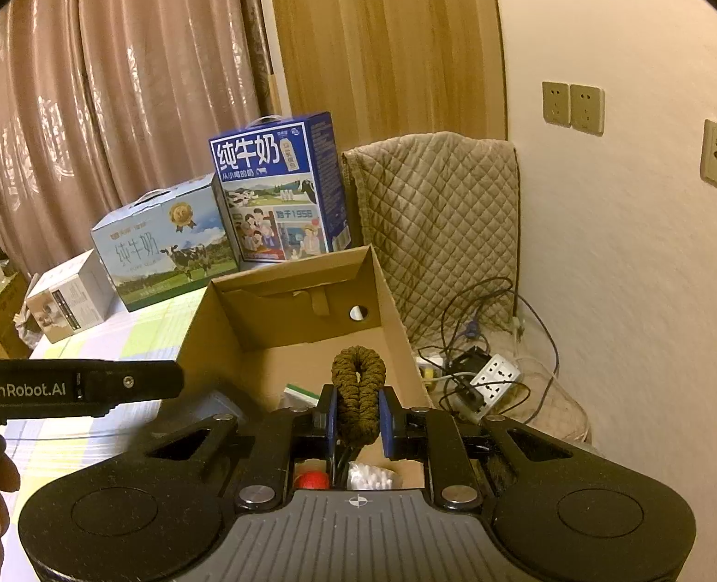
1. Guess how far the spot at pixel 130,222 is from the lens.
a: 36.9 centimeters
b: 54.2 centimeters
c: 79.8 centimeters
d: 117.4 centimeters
b
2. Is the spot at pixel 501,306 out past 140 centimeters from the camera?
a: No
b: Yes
a
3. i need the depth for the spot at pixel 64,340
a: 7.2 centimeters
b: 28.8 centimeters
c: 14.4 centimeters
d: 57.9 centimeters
d
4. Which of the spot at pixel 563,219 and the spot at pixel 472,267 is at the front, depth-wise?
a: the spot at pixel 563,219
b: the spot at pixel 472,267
a
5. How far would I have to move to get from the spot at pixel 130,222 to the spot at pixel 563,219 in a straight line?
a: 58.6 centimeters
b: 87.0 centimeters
b
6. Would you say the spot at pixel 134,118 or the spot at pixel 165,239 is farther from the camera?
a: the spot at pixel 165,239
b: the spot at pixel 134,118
b
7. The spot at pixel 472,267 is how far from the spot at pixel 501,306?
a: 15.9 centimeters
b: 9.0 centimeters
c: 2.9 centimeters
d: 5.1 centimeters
a
